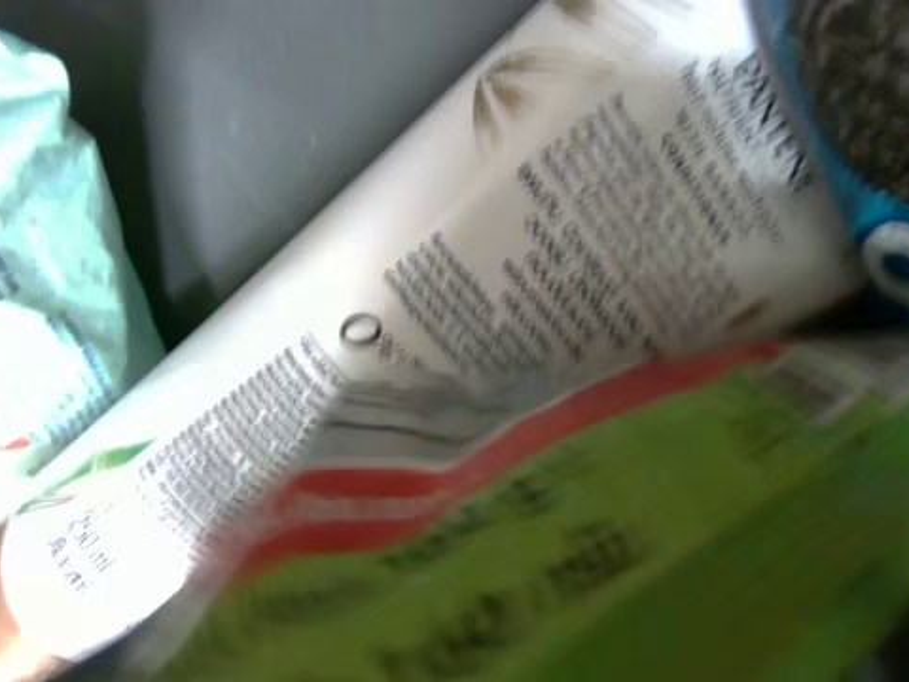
[request] If the gripper slid straight sideways into the pale mint-green crinkly packet at <46, 341>, which side of the pale mint-green crinkly packet at <46, 341>, as the camera sees it, would take the hit, right or left?
[reply] right
[request] If this photo were printed as a transparency, would the pale mint-green crinkly packet at <46, 341> appear on the right or left when viewed face-up?
[reply] left
